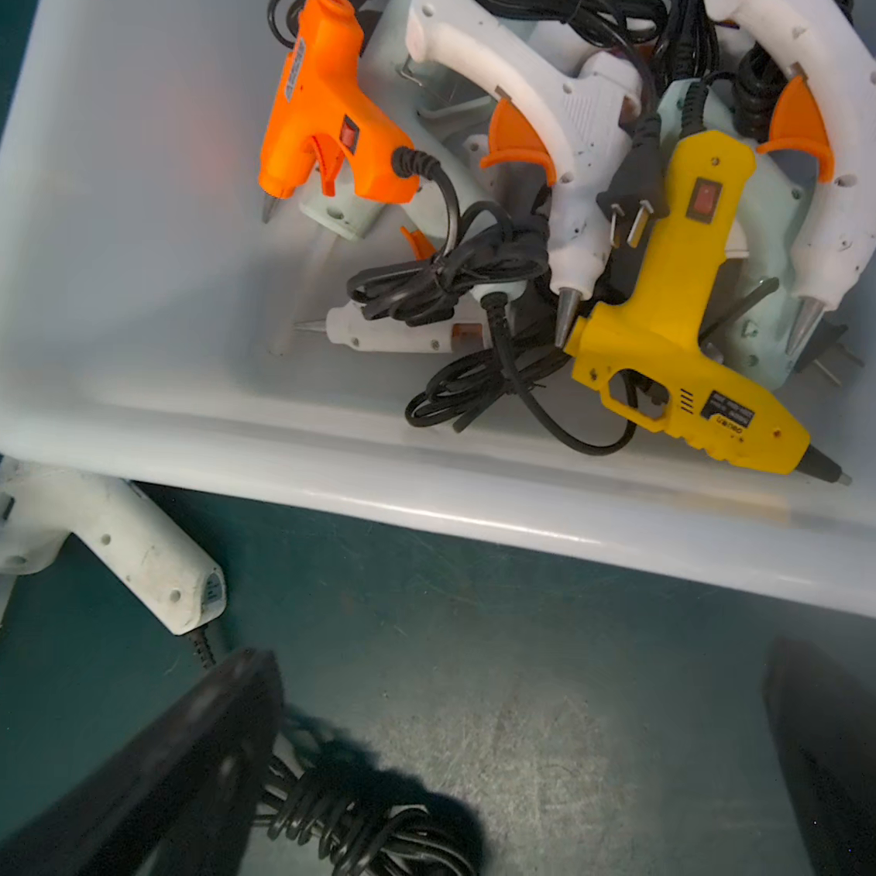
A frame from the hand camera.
Q: What's the forward offset of the orange gun at (330, 125) from the fingertips along the tool axis (millimeters)? No need to be exact.
A: 190
Q: How far does the hand need to go straight ahead to be even with the yellow gun at (640, 335) (millimeters)? No need to be exact.
A: 142
Q: gripper has to go right for the yellow gun at (640, 335)?
A: Yep
